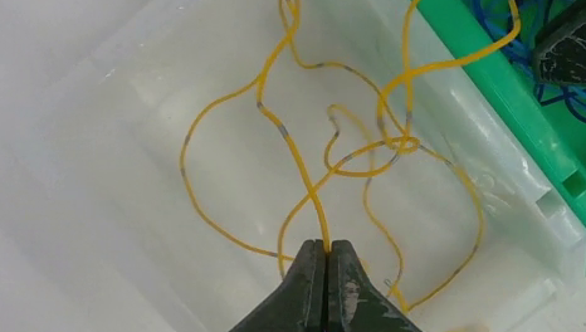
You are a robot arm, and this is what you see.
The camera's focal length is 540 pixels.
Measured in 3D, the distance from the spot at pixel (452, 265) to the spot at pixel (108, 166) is 15.8 cm.
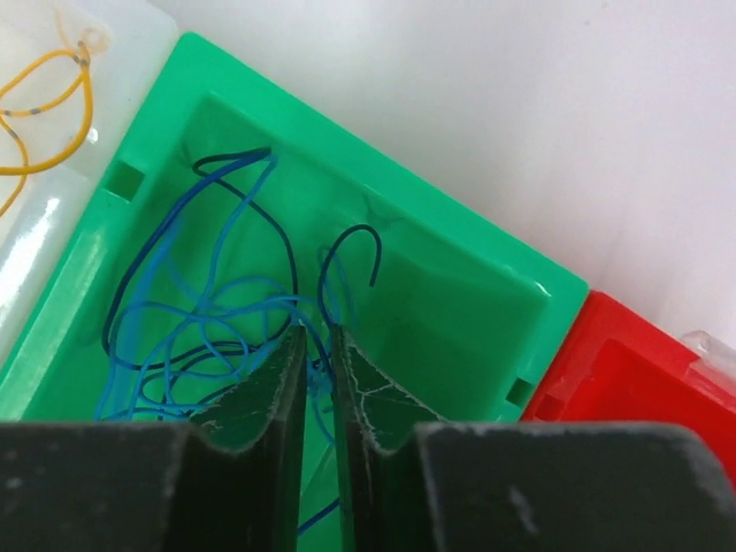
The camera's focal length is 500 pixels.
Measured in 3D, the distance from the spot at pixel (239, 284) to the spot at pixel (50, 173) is 7.6 cm.
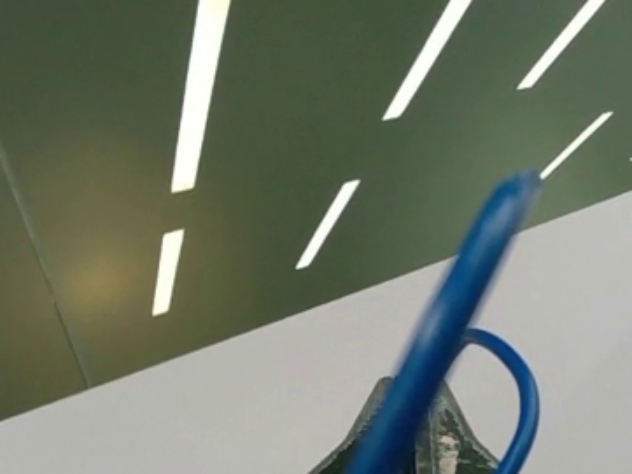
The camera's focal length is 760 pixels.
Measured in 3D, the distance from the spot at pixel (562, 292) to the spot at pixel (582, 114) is 45.7 cm.
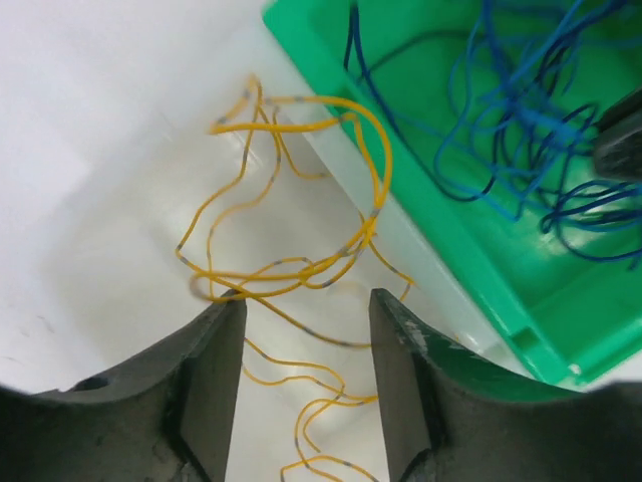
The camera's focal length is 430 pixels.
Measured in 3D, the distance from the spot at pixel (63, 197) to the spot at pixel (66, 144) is 2.7 cm.
